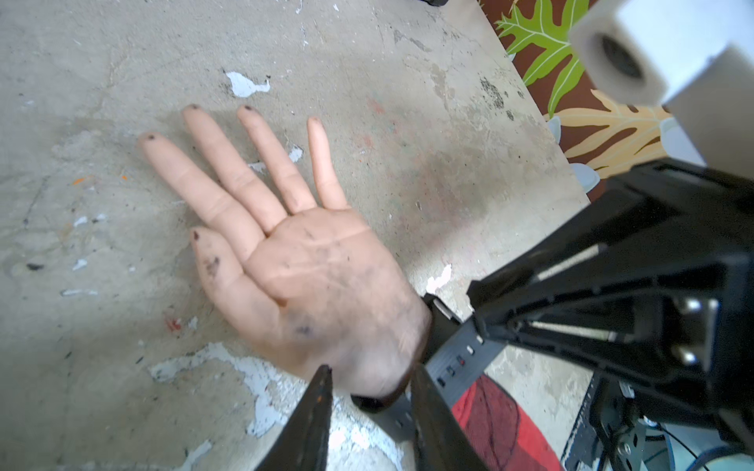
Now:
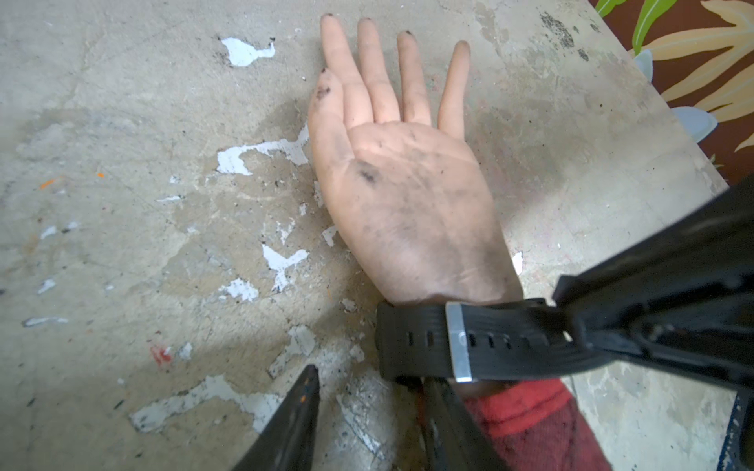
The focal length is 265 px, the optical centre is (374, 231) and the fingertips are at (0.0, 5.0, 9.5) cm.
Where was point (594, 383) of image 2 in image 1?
[496, 364]
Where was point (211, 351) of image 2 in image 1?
[212, 323]
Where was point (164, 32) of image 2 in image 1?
[178, 61]
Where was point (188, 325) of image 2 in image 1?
[195, 302]
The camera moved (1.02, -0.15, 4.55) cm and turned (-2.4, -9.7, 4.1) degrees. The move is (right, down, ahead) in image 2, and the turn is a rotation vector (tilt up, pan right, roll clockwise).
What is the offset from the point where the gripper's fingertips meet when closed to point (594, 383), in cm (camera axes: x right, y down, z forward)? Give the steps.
Same point in image 1: (496, 364)
Lens distortion: small
With the camera's turn undone = (496, 364) rotated by (2.4, 9.7, -4.1) degrees = (562, 352)
Shift in x = 562 − 594 = -32 px
Pixels from centre = 562 − 374 = 188 px
Depth = (focal length × move right − pixels from centre × move ahead) ÷ shift = (265 × 1.02 − 188 × 4.55) ÷ (-32) = (270.3 − 855.4) ÷ (-32) = -585.1 ÷ (-32) = 18.3 cm
Right of the camera ≈ 15.3 cm
Down from the camera ≈ 9.9 cm
Offset = (right, down, depth) − fingertips = (15.3, 9.9, 18.3) − (0.0, 5.0, 9.5) = (15.3, 4.9, 8.8) cm
If I closed now, would that point be between the fingertips? no
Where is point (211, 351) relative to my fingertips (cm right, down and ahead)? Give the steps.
Same point in image 1: (212, 323)
Lens distortion: small
With the camera's turn undone = (212, 323) rotated by (2.4, 9.7, -4.1) degrees = (276, 313)
Shift in x = 276 − 211 = 65 px
Pixels from centre = 276 − 374 = -98 px
Depth = (focal length × move right − pixels from centre × move ahead) ÷ shift = (265 × 1.02 − (-98) × 4.55) ÷ 65 = (270.3 − (-445.9)) ÷ 65 = 716.2 ÷ 65 = 11.0 cm
Right of the camera ≈ -6.8 cm
Down from the camera ≈ 4.7 cm
Offset = (right, down, depth) − fingertips = (-6.8, 4.7, 11.0) − (0.0, 5.0, 9.5) = (-6.8, -0.3, 1.5) cm
If I closed now, would that point be between the fingertips? no
